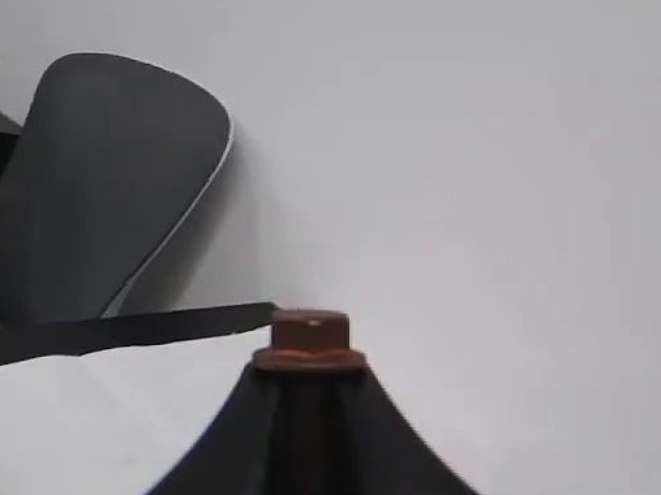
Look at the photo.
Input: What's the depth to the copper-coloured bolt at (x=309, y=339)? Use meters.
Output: 0.112
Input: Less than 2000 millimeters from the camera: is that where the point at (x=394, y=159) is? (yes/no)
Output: yes
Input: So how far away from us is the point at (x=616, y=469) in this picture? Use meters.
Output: 0.711
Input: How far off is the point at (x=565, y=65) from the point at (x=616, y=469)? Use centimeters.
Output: 44.2
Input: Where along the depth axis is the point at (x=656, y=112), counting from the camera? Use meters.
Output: 0.688
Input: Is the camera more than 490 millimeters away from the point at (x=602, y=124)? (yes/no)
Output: yes
